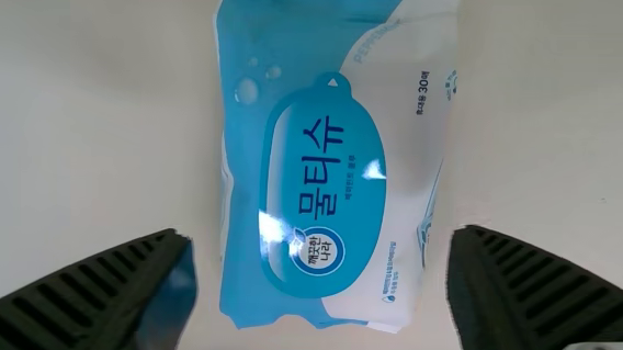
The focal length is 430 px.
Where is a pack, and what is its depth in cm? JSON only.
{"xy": [406, 198], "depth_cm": 14.9}
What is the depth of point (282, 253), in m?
0.15
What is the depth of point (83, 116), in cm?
18.7
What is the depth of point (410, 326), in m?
0.22
